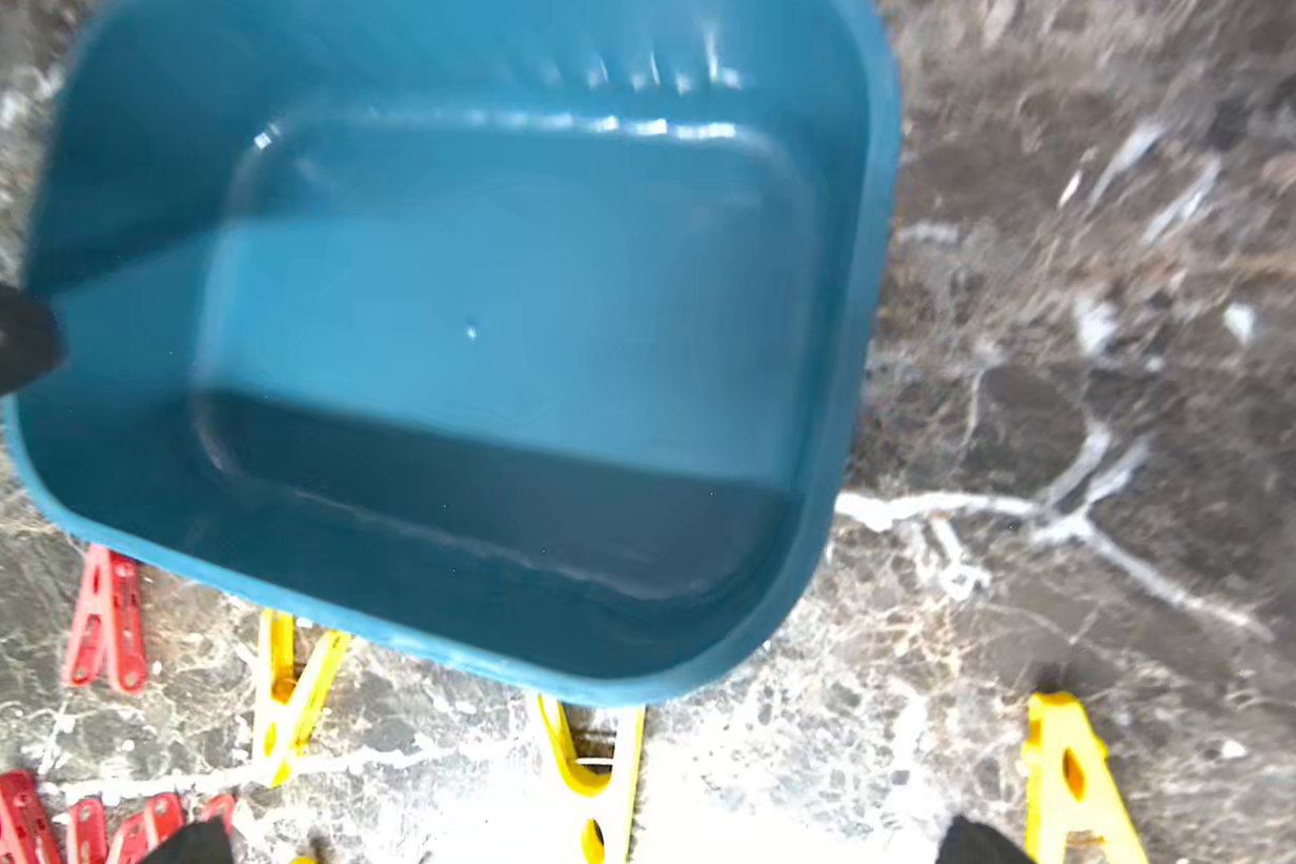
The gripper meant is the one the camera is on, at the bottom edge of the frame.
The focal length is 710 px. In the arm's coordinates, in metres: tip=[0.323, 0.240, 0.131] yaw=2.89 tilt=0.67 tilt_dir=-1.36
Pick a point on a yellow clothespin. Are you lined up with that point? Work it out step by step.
Yellow clothespin: pixel (1070, 789)
Spot straight below the gripper: (719, 683)
Offset right in the picture ~ 0.086 m
Offset up in the picture ~ -0.017 m
Picture right, in the arm's axes = (cos(yaw), sin(yaw)) = (cos(2.89), sin(2.89)) = (-0.969, 0.249)
Picture up, in the arm's axes = (-sin(yaw), cos(yaw)) = (-0.249, -0.969)
Move = offset right * picture right + offset up * picture up = 0.086 * (-0.969, 0.249) + (-0.017) * (-0.249, -0.969) = (-0.079, 0.038) m
Target = tip + move = (0.323, 0.240) + (-0.079, 0.038) = (0.244, 0.278) m
Length of the move = sqrt((-0.079)**2 + 0.038**2) = 0.088 m
Lined up (within 0.02 m)? 0.088 >= 0.02, so no
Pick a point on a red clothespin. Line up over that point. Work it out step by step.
Red clothespin: pixel (109, 588)
Spot straight below the gripper: (719, 683)
Offset right in the picture ~ -0.228 m
Offset up in the picture ~ 0.020 m
Picture right, in the arm's axes = (cos(yaw), sin(yaw)) = (cos(2.89), sin(2.89)) = (-0.969, 0.249)
Picture up, in the arm's axes = (-sin(yaw), cos(yaw)) = (-0.249, -0.969)
Move = offset right * picture right + offset up * picture up = -0.228 * (-0.969, 0.249) + 0.020 * (-0.249, -0.969) = (0.216, -0.076) m
Target = tip + move = (0.323, 0.240) + (0.216, -0.076) = (0.539, 0.164) m
Length of the move = sqrt(0.216**2 + (-0.076)**2) = 0.229 m
Lined up before moving (within 0.02 m)? 0.229 >= 0.02, so no
